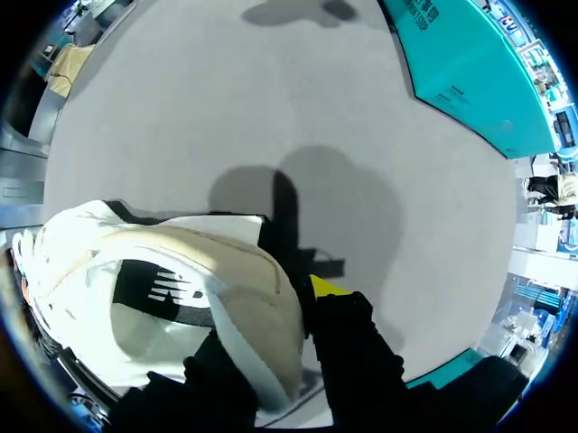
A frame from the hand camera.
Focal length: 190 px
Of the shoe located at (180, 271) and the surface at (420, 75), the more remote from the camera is the surface at (420, 75).
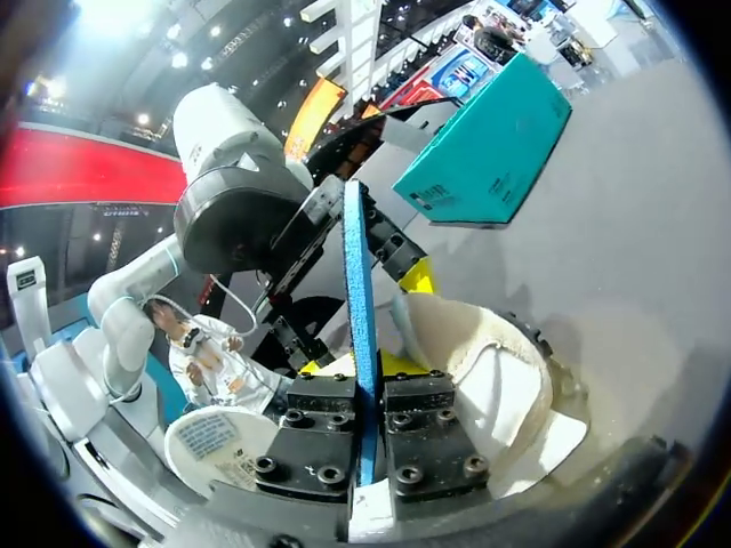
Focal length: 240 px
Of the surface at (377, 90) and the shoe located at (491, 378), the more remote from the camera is the surface at (377, 90).
